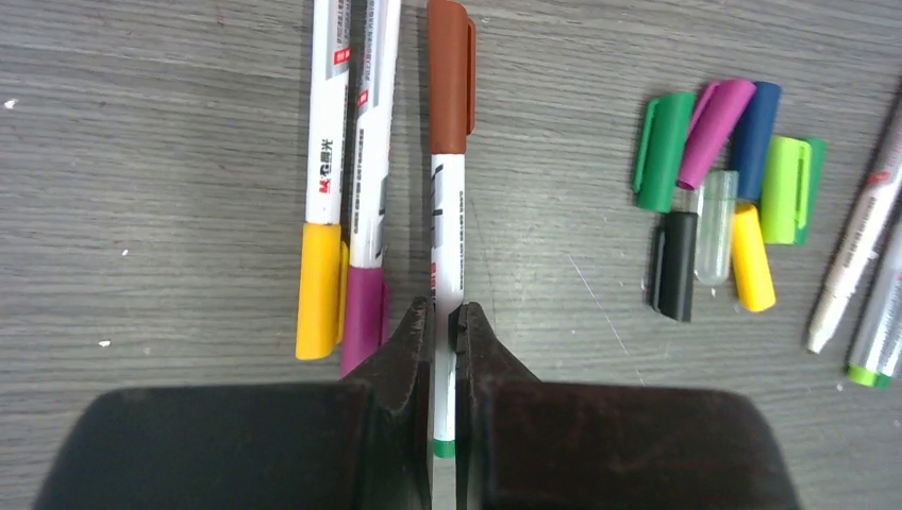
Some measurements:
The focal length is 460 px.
Between the yellow cap at pixel [323, 252] and the green cap at pixel [668, 114], the one more in the foreground is the yellow cap.
In the real world, the longest dimension of the green cap at pixel [668, 114] is about 4 cm.
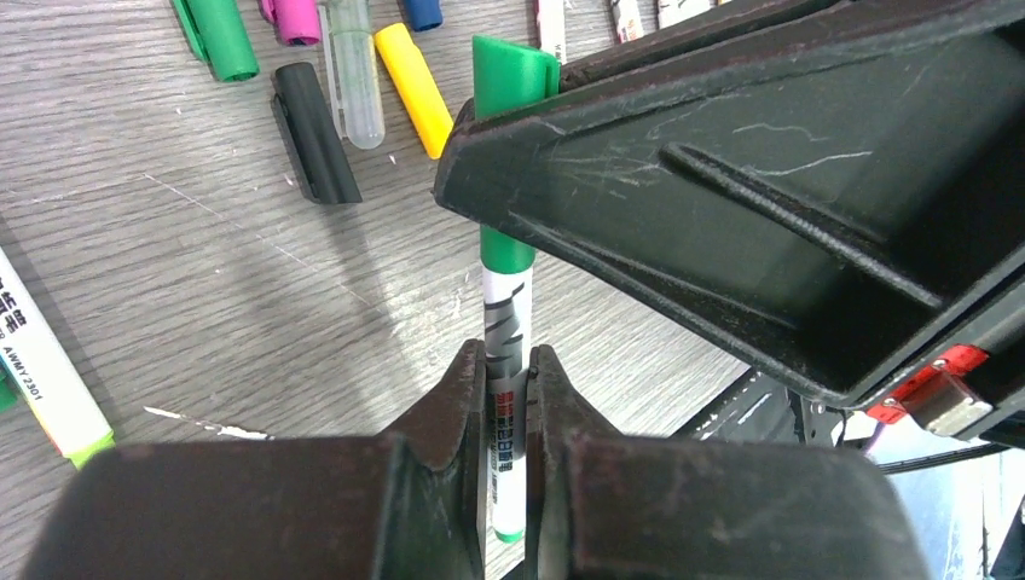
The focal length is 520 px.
Between the white marker at pixel [33, 357] and the yellow cap at pixel [397, 48], the one more in the foreground is the white marker.
In the real world, the longest dimension of the black cap at pixel [303, 121] is about 4 cm.
